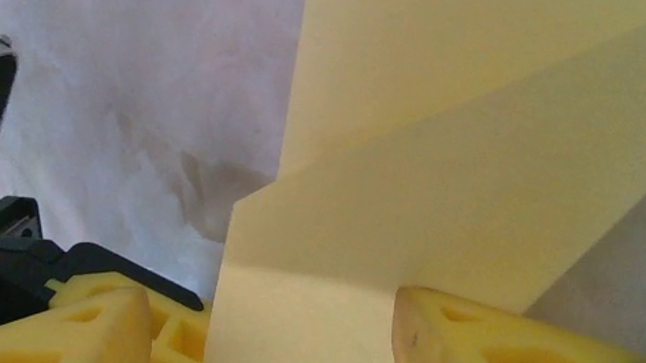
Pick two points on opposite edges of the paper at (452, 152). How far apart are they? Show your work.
Real span ≈ 6.6 cm
Opposite edges: (288, 119), (645, 192)
Span in pixels = √((645 - 288)² + (192 - 119)²) = 364 px
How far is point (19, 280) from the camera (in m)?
0.130
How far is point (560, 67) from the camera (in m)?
0.077
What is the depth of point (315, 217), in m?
0.095
